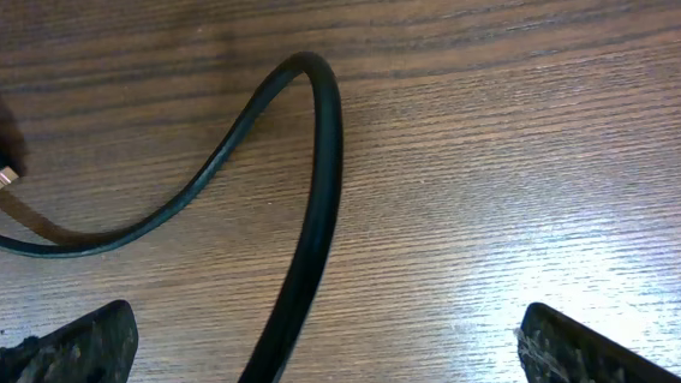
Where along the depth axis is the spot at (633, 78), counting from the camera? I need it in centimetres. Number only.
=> 15.2
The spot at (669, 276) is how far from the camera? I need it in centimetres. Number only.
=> 16.3
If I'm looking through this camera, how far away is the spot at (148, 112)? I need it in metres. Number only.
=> 0.158
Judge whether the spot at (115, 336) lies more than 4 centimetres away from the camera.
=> Yes.
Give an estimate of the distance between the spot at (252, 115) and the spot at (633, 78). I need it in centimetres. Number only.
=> 14.8
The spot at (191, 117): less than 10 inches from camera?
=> Yes.
